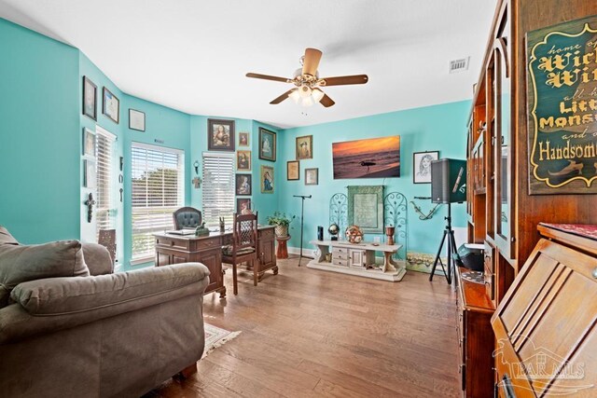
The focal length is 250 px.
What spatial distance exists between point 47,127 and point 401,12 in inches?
133

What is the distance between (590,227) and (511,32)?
31.7 inches

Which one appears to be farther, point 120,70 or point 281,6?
point 120,70

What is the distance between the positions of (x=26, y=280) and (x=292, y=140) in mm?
4884

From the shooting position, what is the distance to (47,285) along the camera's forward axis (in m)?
1.13

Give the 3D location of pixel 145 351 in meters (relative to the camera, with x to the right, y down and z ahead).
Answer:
(-0.87, 0.88, 1.45)

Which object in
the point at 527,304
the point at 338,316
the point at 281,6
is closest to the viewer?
the point at 527,304

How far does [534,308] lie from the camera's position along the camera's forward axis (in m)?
0.81

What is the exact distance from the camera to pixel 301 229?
5117mm

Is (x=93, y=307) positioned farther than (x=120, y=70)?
No

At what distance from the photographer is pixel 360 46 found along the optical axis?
100 inches

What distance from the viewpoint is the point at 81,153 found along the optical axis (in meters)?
2.74

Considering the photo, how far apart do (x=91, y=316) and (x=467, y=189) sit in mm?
3414

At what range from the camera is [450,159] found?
2.93 metres

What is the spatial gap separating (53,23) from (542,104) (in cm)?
354

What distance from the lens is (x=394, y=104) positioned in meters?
4.18

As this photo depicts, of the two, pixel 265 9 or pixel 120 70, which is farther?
pixel 120 70

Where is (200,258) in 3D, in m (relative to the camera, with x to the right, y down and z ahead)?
(-1.12, 0.68, 2.89)

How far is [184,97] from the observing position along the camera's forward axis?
12.8 feet

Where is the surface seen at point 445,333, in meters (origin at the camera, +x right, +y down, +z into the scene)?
(1.33, 1.22, 2.30)

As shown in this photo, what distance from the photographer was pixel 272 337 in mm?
2246

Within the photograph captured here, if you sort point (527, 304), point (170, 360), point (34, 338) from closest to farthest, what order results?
point (527, 304), point (34, 338), point (170, 360)

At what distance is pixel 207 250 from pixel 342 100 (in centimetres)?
296
